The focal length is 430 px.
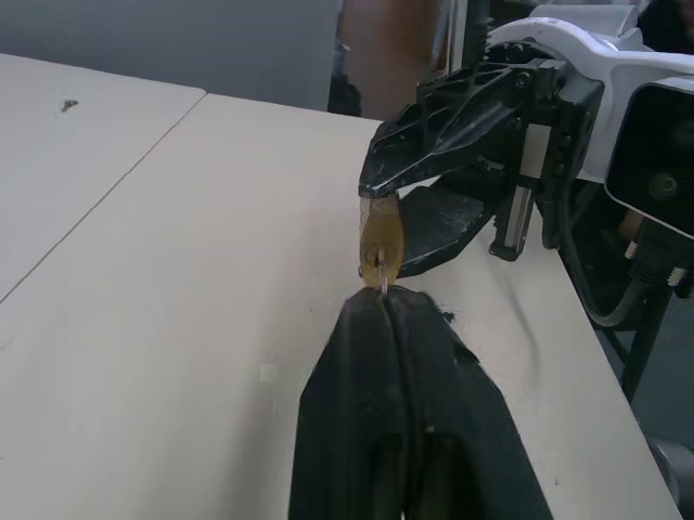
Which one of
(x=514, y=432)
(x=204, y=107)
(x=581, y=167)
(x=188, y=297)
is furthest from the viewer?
(x=204, y=107)

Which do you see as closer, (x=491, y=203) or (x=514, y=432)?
(x=514, y=432)

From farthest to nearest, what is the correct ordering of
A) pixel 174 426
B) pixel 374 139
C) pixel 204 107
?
pixel 204 107 > pixel 174 426 > pixel 374 139

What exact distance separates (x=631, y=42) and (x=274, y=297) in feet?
0.765

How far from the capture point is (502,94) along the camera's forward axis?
133 mm

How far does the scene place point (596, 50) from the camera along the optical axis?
14.4 cm

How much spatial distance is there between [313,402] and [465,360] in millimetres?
26

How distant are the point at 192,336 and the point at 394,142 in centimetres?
19.5

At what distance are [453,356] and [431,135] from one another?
6.6cm

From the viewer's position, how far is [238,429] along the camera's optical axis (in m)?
0.217

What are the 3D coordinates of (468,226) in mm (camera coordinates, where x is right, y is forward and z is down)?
(42, 150, -12)

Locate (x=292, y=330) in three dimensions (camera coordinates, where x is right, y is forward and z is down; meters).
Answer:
(-0.035, 0.269, 0.043)

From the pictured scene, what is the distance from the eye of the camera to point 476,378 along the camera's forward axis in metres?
0.067

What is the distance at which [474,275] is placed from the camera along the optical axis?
1.125 ft

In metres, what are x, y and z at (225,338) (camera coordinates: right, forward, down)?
(-0.075, 0.258, 0.046)

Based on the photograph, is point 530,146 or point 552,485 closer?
point 530,146

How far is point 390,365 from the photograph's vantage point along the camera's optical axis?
6.6 centimetres

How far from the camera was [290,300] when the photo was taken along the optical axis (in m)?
0.288

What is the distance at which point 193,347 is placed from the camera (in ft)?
0.822

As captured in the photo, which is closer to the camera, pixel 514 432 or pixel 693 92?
pixel 514 432

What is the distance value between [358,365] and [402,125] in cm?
7.6

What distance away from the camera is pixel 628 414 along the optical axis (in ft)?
0.880

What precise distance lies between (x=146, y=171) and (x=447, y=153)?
1.164 ft
